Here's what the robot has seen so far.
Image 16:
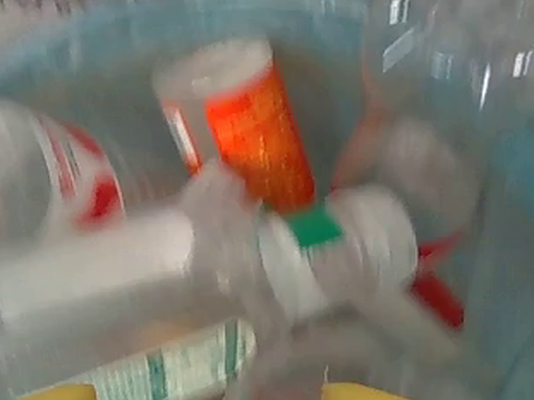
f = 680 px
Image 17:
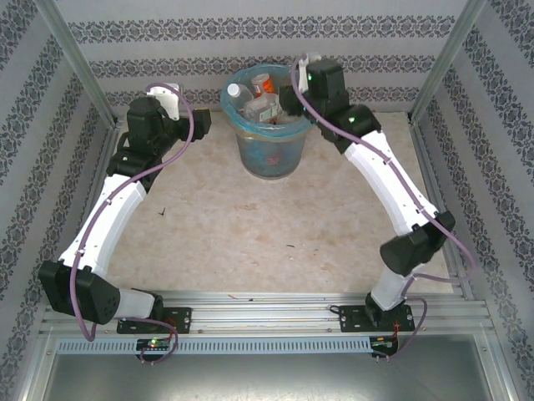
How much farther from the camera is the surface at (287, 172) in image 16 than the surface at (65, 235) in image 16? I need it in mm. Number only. 66
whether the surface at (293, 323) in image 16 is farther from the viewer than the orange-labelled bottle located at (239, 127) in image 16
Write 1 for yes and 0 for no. 0
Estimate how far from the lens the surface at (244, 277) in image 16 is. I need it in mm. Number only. 250
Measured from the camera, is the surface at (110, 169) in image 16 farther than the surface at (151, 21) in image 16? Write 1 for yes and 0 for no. 0
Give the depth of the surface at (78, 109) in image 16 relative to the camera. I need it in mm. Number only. 321
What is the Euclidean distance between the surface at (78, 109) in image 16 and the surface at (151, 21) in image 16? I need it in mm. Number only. 56
